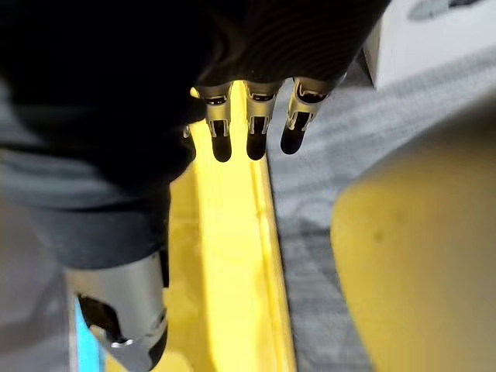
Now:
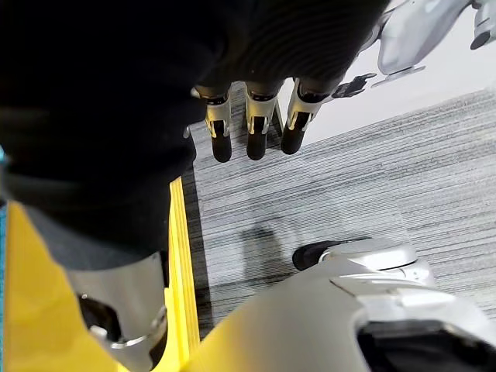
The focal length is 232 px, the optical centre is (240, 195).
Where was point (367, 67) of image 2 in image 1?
out of view
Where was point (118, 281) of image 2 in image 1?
on the gripper
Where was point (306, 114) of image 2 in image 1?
on the gripper
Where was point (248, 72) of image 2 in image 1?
on the gripper
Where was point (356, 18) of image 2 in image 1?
on the gripper
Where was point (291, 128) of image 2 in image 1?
on the gripper
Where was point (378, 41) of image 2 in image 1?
out of view
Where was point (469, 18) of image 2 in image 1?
out of view
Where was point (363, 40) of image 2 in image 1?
on the gripper
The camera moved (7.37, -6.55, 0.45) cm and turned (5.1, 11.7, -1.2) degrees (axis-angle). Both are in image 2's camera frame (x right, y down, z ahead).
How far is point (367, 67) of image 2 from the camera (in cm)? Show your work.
In image 1: out of view, so can't triangulate
Depth ≈ 35.8 cm
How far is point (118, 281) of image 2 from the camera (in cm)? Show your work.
In image 1: it moves with the camera, so can't triangulate
Depth ≈ 6.2 cm
